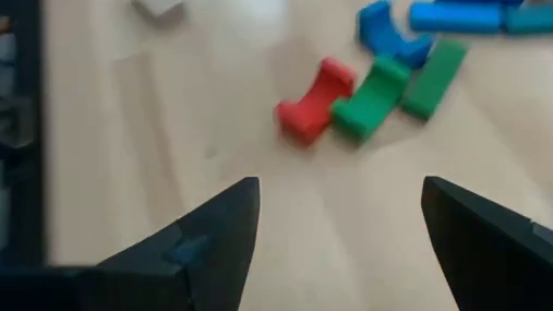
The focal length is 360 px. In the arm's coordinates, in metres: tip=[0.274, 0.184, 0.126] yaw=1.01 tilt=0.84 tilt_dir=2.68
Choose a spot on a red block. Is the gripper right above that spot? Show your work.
Red block: at (303, 116)
Spot straight below the gripper: (353, 256)
Offset right in the image ≈ -0.030 m
Offset up in the image ≈ 0.092 m
Image right, in the arm's axes = (cos(yaw), sin(yaw)) = (cos(1.01), sin(1.01)) = (0.532, 0.847)
Image up, in the arm's axes = (-sin(yaw), cos(yaw)) = (-0.847, 0.532)
Move = offset right · image right + offset up · image up = -0.030 · (0.532, 0.847) + 0.092 · (-0.847, 0.532) = (-0.094, 0.024) m
New position = tip + move = (0.274, 0.184) + (-0.094, 0.024) = (0.180, 0.208) m
Length of the move = √((-0.094)² + 0.024²) = 0.097 m
Lined up (within 0.02 m)? 0.097 ≥ 0.02, so no
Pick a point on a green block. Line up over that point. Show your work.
Green block: at (361, 111)
Spot straight below the gripper: (353, 256)
Offset right in the image ≈ 0.011 m
Offset up in the image ≈ 0.100 m
Image right, in the arm's axes = (cos(yaw), sin(yaw)) = (cos(1.01), sin(1.01)) = (0.532, 0.847)
Image up, in the arm's axes = (-sin(yaw), cos(yaw)) = (-0.847, 0.532)
Move = offset right · image right + offset up · image up = 0.011 · (0.532, 0.847) + 0.100 · (-0.847, 0.532) = (-0.079, 0.063) m
New position = tip + move = (0.274, 0.184) + (-0.079, 0.063) = (0.195, 0.247) m
Length of the move = √((-0.079)² + 0.063²) = 0.101 m
Lined up already (within 0.02 m)? 0.101 ≥ 0.02, so no
